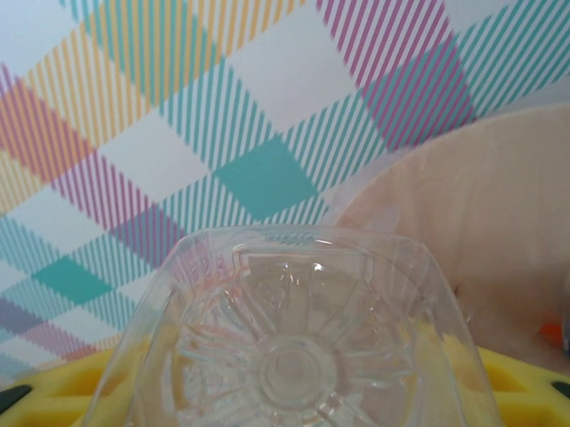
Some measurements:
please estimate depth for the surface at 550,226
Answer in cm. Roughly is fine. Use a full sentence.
The range from the camera to the surface at 550,226 is 29 cm.
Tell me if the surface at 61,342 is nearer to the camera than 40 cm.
No.
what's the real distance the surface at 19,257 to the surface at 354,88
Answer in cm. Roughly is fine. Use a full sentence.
Taking depth into account, the surface at 19,257 and the surface at 354,88 are 50 cm apart.
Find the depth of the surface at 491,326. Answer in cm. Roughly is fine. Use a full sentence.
The distance from the camera to the surface at 491,326 is 32 cm.
